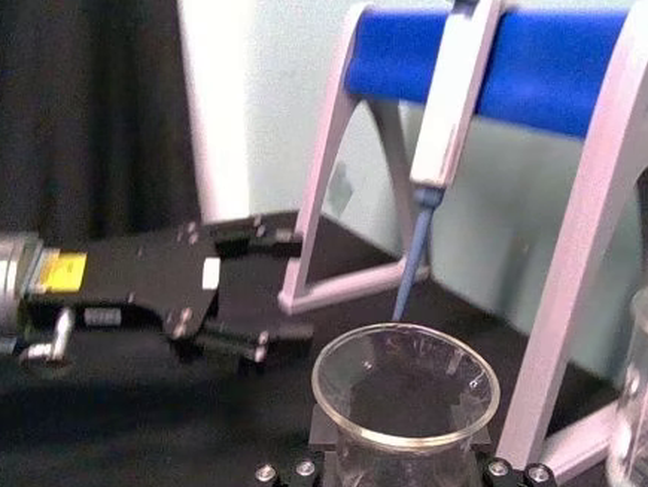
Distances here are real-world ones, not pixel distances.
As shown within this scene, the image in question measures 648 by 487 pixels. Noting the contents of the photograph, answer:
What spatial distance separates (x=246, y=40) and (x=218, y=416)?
72.6 centimetres

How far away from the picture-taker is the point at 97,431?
0.40 metres

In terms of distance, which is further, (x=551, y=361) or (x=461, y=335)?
(x=461, y=335)

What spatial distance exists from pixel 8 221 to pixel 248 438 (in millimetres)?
714

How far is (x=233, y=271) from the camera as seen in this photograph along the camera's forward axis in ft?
2.12

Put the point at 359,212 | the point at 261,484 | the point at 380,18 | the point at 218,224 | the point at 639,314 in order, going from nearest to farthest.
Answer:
1. the point at 261,484
2. the point at 639,314
3. the point at 218,224
4. the point at 380,18
5. the point at 359,212

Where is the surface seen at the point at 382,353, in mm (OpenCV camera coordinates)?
(16, 30, 158)

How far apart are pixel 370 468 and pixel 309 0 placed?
733 mm

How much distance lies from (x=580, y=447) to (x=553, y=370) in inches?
3.36

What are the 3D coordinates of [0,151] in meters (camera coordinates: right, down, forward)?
(-0.479, -0.138, 0.905)

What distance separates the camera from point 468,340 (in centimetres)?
50.9

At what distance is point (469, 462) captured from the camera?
138 mm

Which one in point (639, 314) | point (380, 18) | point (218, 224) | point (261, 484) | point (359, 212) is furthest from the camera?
point (359, 212)

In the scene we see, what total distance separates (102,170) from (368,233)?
0.48 m

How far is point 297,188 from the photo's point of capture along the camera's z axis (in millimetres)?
908

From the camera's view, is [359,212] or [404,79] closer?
[404,79]

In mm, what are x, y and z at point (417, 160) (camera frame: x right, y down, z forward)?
(60, -53, 370)

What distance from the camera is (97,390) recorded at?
44.6cm

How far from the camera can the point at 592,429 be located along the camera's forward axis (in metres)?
0.37

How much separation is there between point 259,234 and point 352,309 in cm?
21.3

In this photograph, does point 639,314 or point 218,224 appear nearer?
point 639,314

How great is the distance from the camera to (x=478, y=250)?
21.99 inches

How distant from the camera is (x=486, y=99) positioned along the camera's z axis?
0.36m
